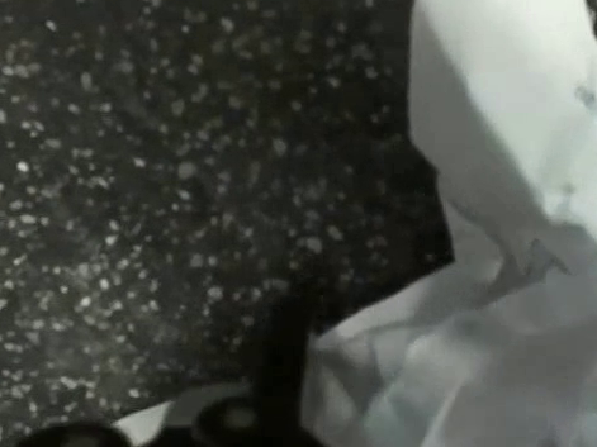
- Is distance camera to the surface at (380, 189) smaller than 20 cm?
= Yes.
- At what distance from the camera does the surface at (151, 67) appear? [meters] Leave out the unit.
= 0.166
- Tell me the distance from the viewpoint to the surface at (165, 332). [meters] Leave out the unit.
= 0.189
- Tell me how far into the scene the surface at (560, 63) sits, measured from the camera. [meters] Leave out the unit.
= 0.154
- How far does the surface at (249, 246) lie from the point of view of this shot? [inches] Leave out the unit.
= 7.1
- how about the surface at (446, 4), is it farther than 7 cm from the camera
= Yes.
